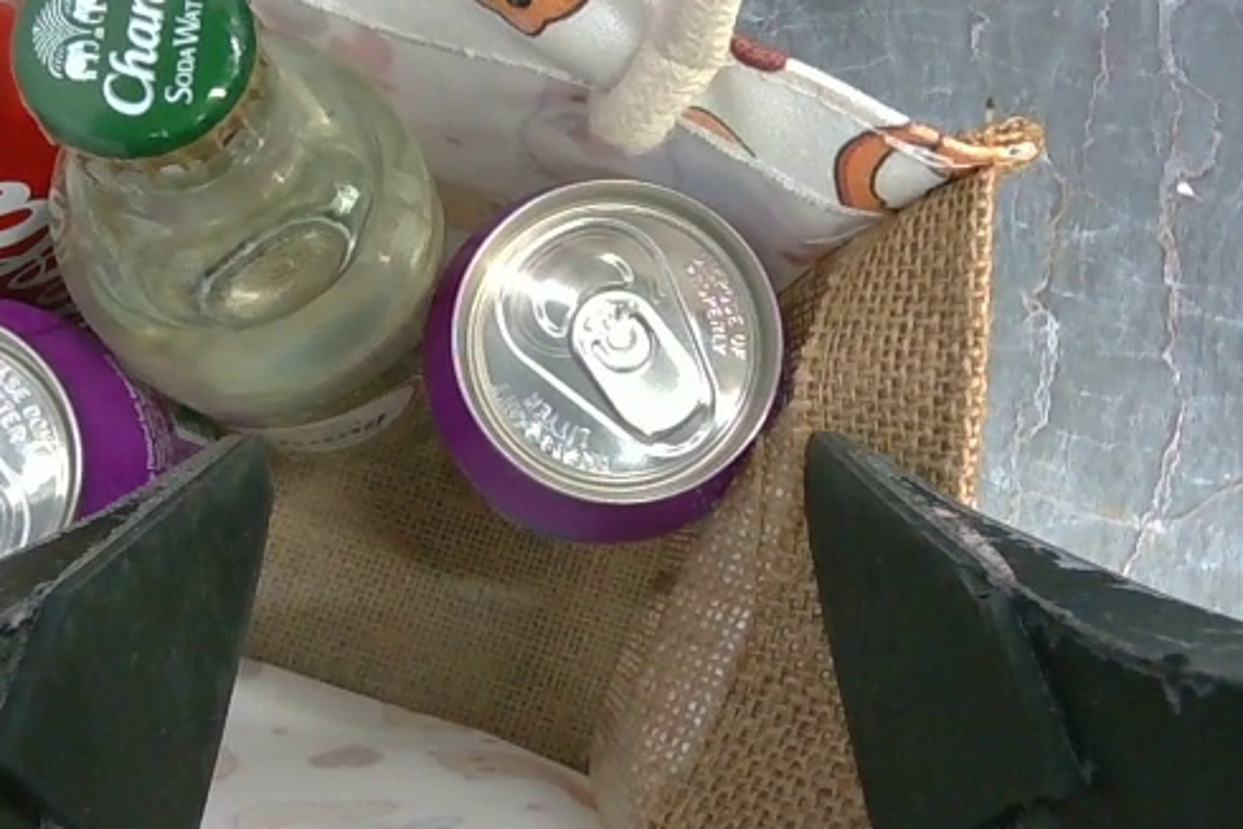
Can the hand, opened 4.6 inches, get around the purple-rimmed beverage can at pixel (602, 330)? Answer yes or no.
Answer: Yes
I'd like the distance from the camera to the green Chang cap at pixel (135, 36). Roughly is fine.
Answer: 4 inches
Let me know the depth of the green-capped bottle at pixel (247, 216). Roughly is fine.
Answer: 6 inches
